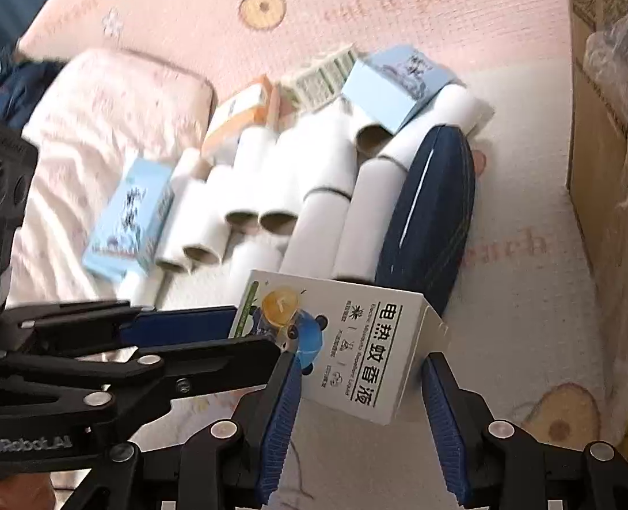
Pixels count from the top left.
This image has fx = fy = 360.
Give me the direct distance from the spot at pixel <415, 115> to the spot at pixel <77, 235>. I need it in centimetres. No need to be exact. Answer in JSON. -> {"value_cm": 39}
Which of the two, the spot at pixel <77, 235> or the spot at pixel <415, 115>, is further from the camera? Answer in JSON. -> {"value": "spot at pixel <77, 235>"}
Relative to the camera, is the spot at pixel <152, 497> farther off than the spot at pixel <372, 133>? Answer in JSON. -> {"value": false}
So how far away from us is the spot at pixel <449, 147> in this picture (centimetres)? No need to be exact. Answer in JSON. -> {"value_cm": 22}
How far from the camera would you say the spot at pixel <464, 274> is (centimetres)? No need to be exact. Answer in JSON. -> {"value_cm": 23}
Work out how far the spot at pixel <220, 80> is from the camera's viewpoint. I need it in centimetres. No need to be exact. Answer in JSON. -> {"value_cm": 47}
